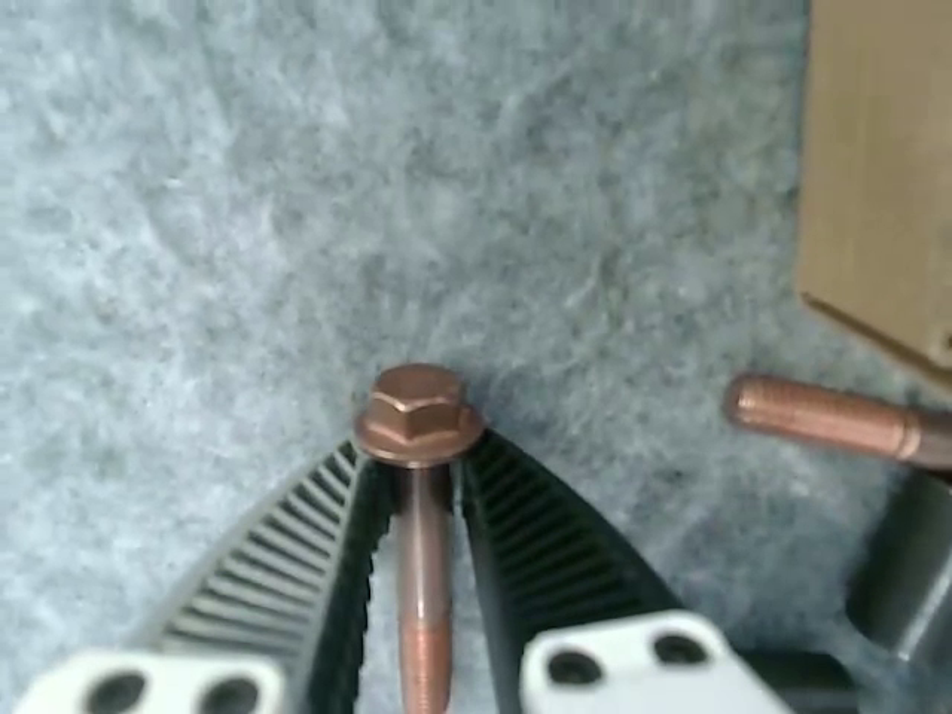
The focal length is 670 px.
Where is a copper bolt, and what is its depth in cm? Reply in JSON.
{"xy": [418, 420], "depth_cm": 10.4}
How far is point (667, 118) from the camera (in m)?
0.105
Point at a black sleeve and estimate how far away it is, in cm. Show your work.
Position in the image: (908, 573)
Edge pixels: (898, 485), (898, 658)
Span in the image = 658 − 485 = 173 px
Real span ≈ 3.1 cm
Depth = focal length × real span ÷ span in the image = 670 × 3.1 ÷ 173 = 12.0 cm
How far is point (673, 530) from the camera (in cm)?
12.8
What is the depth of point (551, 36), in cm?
10.1
